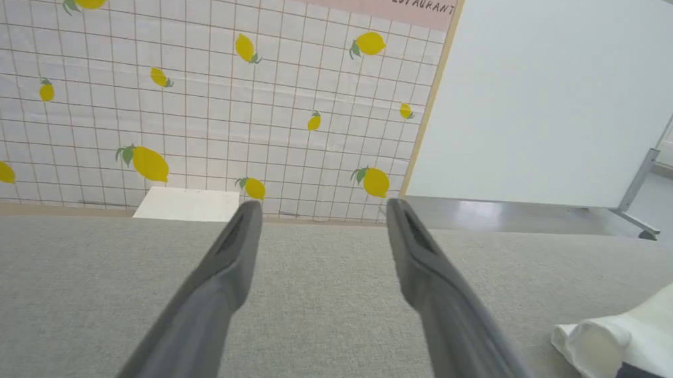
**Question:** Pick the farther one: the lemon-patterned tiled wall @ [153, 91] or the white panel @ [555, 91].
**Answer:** Looks like the white panel.

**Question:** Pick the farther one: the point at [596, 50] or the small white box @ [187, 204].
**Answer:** Looks like the point at [596, 50].

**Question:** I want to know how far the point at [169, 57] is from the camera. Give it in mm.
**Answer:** Maybe 680 mm.

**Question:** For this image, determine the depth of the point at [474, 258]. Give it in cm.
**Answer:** It's 38.0 cm away.

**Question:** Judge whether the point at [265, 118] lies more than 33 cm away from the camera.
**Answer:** yes

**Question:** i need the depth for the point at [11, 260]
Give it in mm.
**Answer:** Maybe 253 mm.

